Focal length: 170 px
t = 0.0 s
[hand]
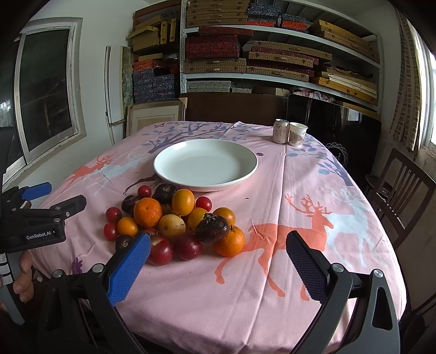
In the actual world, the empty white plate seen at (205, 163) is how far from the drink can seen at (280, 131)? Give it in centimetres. 34.1
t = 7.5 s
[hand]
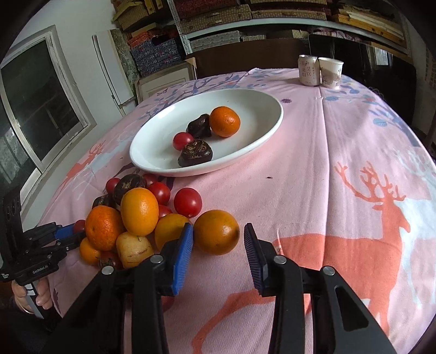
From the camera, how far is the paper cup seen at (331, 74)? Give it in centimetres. 29.5
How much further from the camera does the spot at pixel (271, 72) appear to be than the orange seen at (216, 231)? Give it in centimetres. 37.9
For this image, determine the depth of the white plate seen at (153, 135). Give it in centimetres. 29.8
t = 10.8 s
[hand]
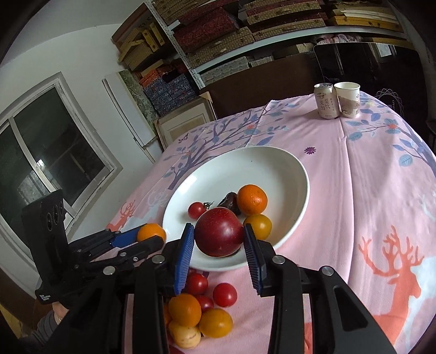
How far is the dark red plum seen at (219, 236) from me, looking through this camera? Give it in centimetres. 11.1
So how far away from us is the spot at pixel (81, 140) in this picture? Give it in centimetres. 105.1
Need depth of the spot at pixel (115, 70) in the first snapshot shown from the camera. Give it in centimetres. 110.1
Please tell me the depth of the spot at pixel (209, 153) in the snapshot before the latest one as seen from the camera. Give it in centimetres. 20.3
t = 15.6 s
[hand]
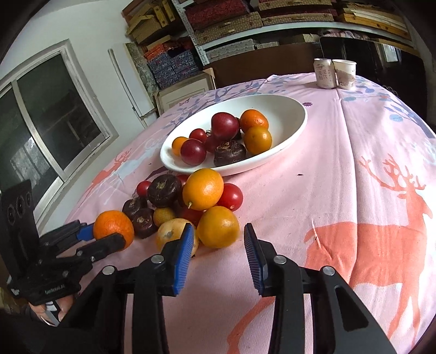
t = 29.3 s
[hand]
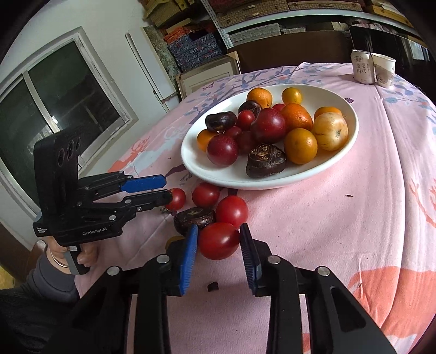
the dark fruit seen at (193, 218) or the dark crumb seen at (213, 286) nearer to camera dark crumb
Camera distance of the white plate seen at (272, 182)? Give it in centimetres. 13.3
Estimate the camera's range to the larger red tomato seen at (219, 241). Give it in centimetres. 11.8
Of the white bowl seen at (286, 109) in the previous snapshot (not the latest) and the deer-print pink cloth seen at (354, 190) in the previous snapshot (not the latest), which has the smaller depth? deer-print pink cloth
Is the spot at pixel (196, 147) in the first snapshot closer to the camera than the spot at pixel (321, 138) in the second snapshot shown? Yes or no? No
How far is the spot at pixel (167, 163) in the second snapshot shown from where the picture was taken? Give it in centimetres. 23.4
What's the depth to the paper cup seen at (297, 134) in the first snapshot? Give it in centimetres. 56.2
